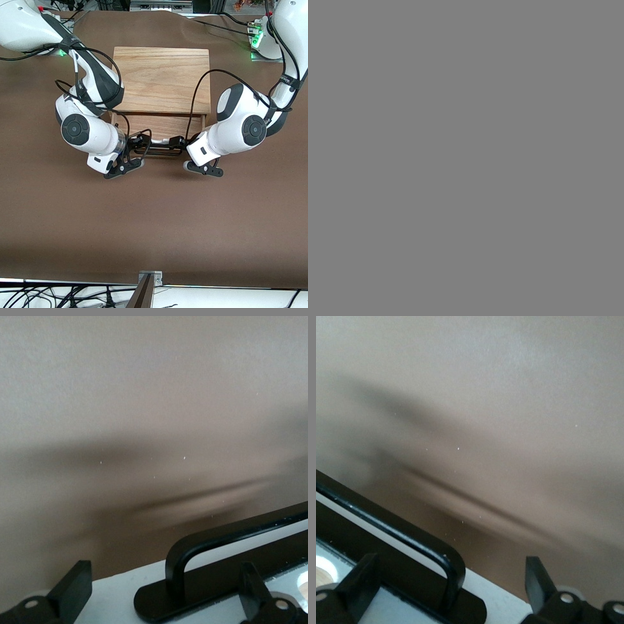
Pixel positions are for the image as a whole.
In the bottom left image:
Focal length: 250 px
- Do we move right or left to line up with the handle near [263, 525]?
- right
